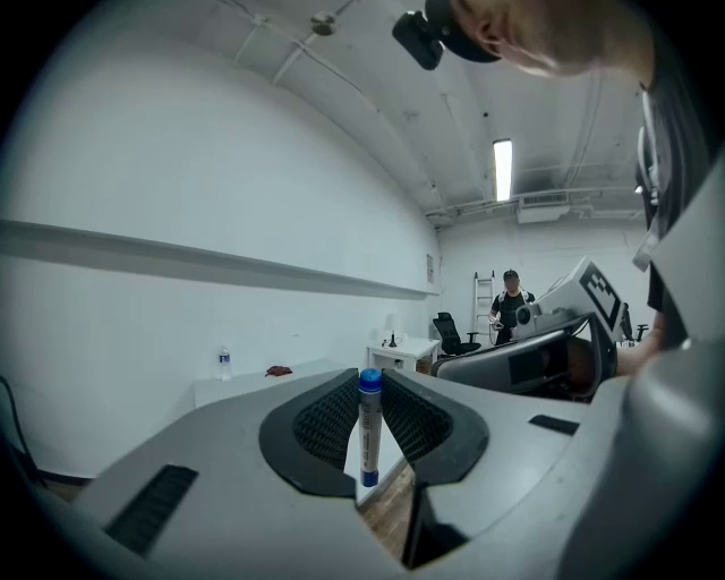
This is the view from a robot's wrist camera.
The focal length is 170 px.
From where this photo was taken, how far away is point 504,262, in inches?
105.6 in

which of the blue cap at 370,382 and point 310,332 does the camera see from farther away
Point 310,332

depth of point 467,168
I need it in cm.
186.3 cm

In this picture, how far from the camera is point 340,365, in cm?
117.0 cm

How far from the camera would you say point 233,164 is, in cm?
67.5 cm

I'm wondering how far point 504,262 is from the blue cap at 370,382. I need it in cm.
374.6 cm

